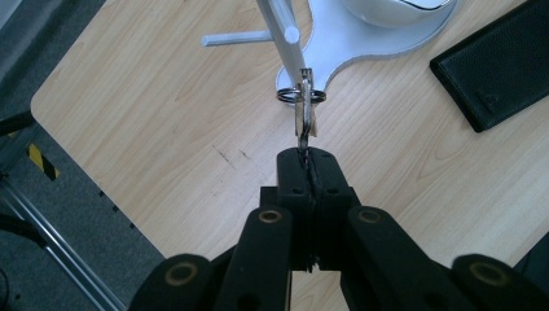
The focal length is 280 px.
I need to know which is nearer the camera, pixel x=171, y=92 or the key seen at x=304, y=121. The key seen at x=304, y=121.
Can you measure pixel x=171, y=92 to the key seen at x=304, y=121? Give it in centimeters. 29.9 centimeters.
camera to pixel x=75, y=257 distance pls
Give it in centimeters. 108.0 centimeters.
If you measured straight from pixel x=443, y=114 to pixel x=38, y=139 with a ruler, what would you get? Give it in centimeters. 142.3 centimeters.
In this picture, how far from the camera is pixel x=200, y=46? Give it in centimeters. 36.4 centimeters.
Measure how much further back pixel x=38, y=139 is relative to pixel x=492, y=53. Give it in centimeters. 85.4 centimeters.
So which is further, pixel x=75, y=55 or pixel x=443, y=114? Pixel x=75, y=55.
what's the real distance pixel x=200, y=46 to pixel x=75, y=55
Give it in centimeters. 19.0 centimeters.
